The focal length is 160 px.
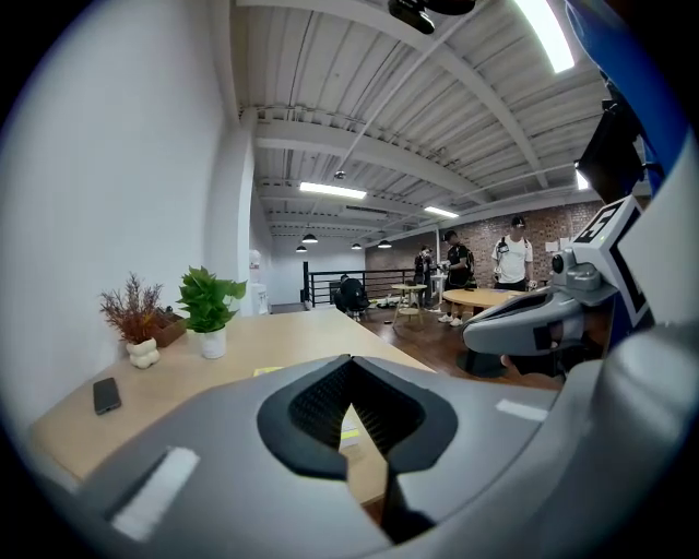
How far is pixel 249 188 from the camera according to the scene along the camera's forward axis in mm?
1655

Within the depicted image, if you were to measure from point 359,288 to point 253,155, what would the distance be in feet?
9.084

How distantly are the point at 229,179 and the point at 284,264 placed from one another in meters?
4.251

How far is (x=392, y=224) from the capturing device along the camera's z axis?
527.7 cm

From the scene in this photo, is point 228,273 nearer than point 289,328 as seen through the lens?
No

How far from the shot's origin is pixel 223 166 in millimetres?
1195

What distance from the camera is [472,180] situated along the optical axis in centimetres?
296.9

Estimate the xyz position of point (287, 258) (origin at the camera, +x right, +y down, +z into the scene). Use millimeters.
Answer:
(-2051, -576, 5361)

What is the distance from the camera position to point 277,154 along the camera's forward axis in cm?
235.7

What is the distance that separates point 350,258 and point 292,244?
80.83 inches

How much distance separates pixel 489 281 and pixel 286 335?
524.3 centimetres

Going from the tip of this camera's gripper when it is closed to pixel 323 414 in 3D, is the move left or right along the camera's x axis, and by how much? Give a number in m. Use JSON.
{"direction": "left", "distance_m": 0.021}

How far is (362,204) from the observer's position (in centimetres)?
425.5

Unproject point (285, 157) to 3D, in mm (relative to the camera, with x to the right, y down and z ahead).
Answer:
(-1128, -2128, 2478)

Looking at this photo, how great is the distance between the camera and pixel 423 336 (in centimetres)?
223.1

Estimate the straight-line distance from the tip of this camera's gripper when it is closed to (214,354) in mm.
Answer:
565

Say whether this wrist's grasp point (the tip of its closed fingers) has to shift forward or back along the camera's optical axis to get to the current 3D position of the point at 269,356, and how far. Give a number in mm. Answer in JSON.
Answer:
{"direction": "forward", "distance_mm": 351}

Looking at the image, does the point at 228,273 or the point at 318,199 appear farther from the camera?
the point at 318,199

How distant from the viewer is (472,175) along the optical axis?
2751 millimetres

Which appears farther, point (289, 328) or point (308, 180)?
point (308, 180)

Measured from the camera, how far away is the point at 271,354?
475mm

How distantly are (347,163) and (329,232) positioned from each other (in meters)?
2.867

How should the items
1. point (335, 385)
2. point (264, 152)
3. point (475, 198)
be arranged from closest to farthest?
1. point (335, 385)
2. point (264, 152)
3. point (475, 198)

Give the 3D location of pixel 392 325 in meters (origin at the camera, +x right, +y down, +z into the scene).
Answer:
(0.796, 0.909, 2.785)

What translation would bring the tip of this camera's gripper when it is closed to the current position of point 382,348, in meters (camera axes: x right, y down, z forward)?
(0.110, 0.197, 0.409)

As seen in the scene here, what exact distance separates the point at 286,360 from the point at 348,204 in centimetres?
430.0

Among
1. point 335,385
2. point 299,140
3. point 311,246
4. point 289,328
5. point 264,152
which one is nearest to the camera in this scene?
point 335,385
